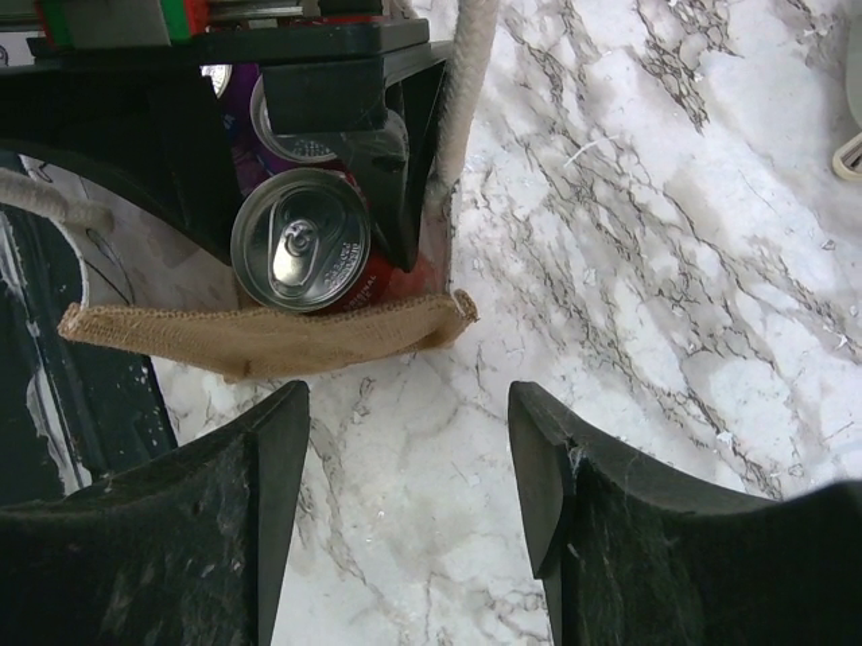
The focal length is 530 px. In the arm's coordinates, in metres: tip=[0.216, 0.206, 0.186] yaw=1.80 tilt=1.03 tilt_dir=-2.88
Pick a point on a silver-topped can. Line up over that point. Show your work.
Silver-topped can: at (301, 241)
Spot straight below the gripper: (434, 398)
Offset right in the image ≈ -0.043 m
Offset up in the image ≈ 0.055 m
Image right, in the arm's axes = (cos(yaw), sin(yaw)) = (cos(1.80), sin(1.80)) = (-0.227, 0.974)
Image up, in the arm's axes = (-sin(yaw), cos(yaw)) = (-0.974, -0.227)
Move = offset right · image right + offset up · image up = -0.043 · (-0.227, 0.974) + 0.055 · (-0.974, -0.227) = (-0.044, -0.054) m
Goal = tip + move = (0.216, 0.206) + (-0.044, -0.054) = (0.172, 0.152) m
Distance to move = √((-0.044)² + (-0.054)²) = 0.070 m
Lined up already (within 0.02 m)? 0.070 ≥ 0.02, so no
